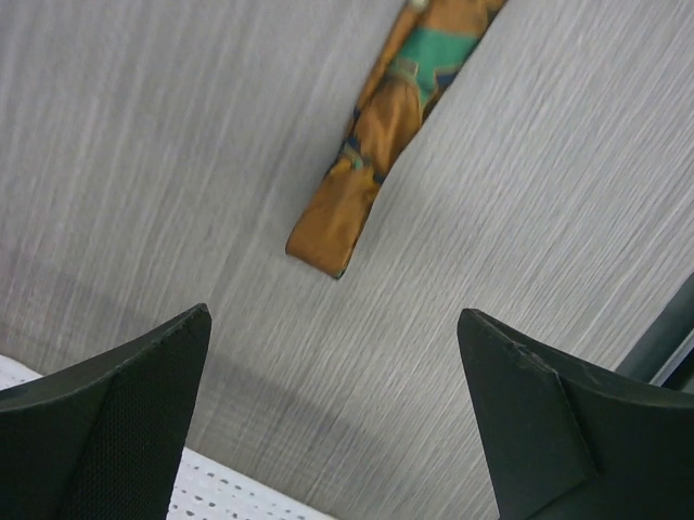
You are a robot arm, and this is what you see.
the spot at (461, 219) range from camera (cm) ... 22.9
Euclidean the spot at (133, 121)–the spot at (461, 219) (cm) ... 18.3
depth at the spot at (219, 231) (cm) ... 23.9
